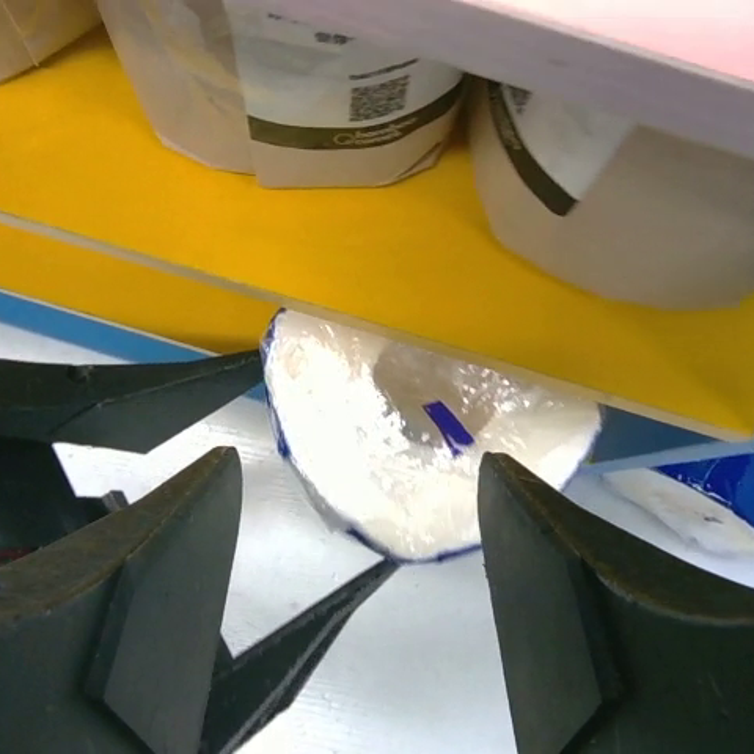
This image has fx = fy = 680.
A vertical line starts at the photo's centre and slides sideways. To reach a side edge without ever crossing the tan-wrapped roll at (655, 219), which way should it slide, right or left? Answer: Left
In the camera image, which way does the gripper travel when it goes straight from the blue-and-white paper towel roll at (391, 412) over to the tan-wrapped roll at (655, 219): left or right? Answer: Right
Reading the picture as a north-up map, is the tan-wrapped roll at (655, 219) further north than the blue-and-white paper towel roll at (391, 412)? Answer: Yes
